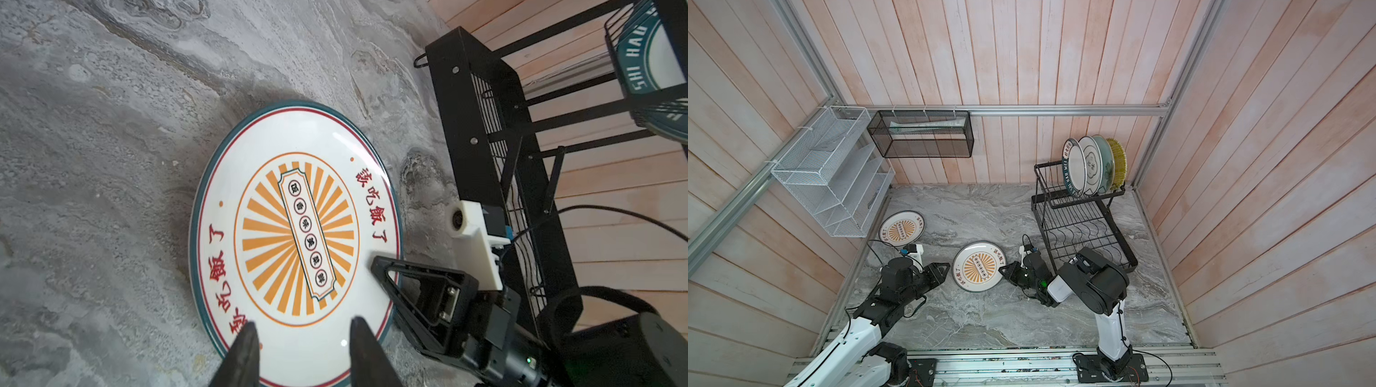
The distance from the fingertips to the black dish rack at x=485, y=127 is 374 millimeters.
